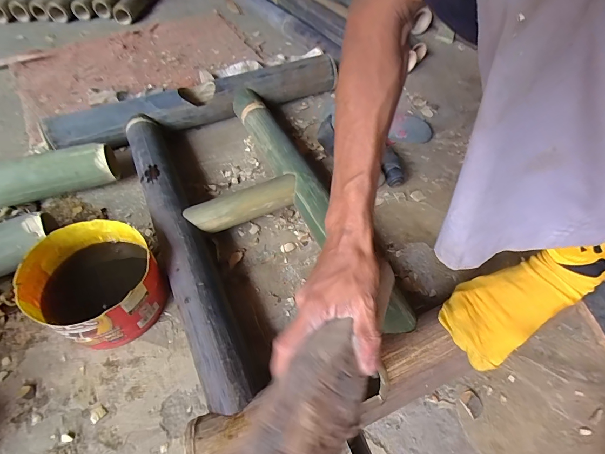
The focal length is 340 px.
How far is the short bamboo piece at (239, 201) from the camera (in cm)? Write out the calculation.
Edge pixels: (184, 217), (295, 177)
True span: about 19.3 cm
Apparent span = sqrt((295 - 184)^2 + (217 - 177)^2) = 118 px
Depth = focal length * true span / apparent span = 340 * 19.3 / 118 = 55.6 cm
